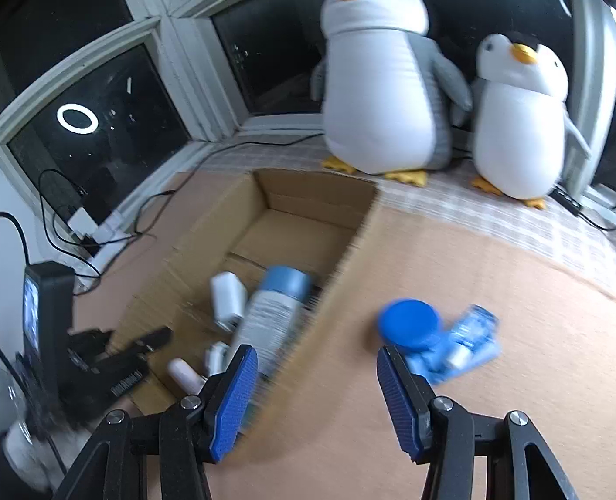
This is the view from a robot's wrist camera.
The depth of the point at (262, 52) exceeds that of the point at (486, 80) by 286 millimeters.
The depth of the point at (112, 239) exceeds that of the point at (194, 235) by 130 millimeters.
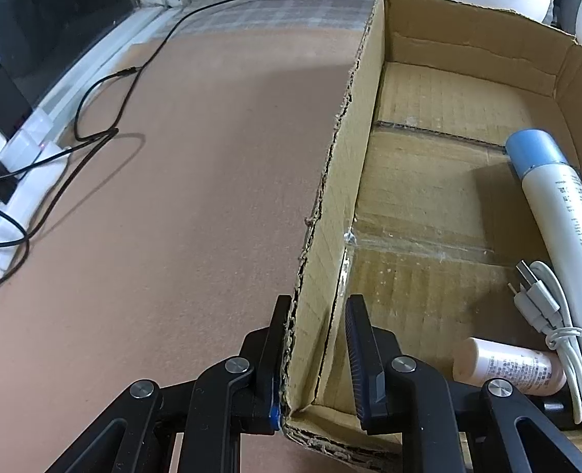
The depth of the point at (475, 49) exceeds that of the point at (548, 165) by 59 millimeters.
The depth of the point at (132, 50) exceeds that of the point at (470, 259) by 178 millimeters.
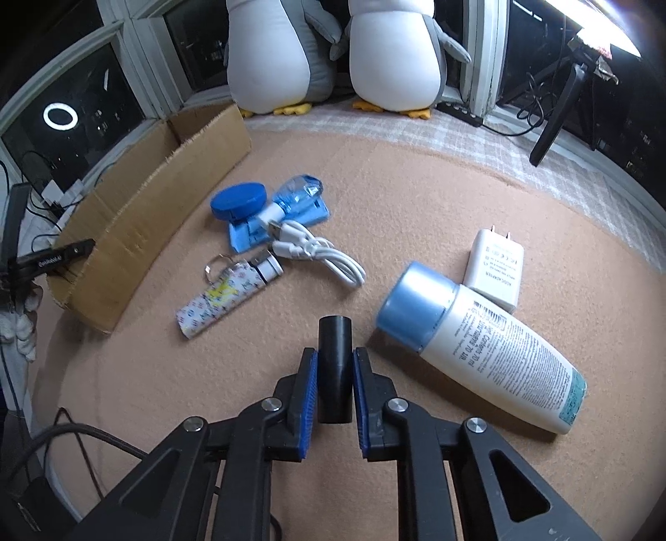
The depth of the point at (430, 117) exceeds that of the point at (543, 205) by 88 millimeters.
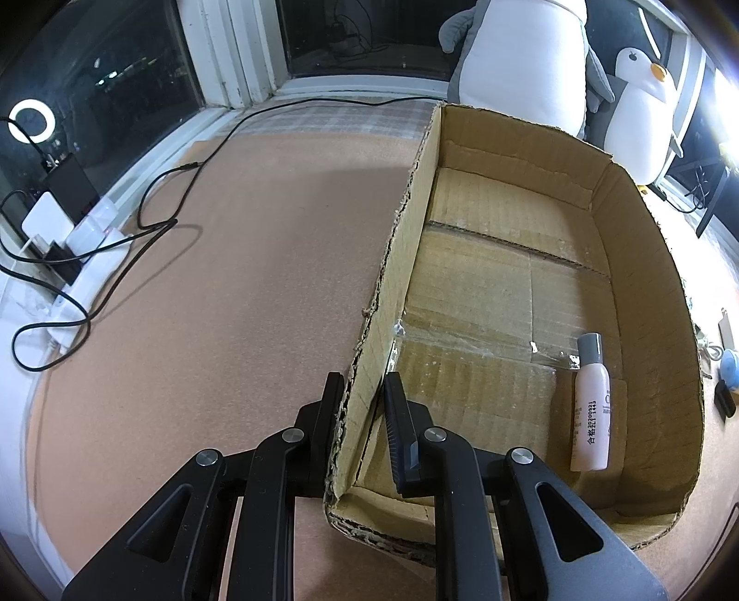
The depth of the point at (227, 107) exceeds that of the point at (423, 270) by 183 millimeters.
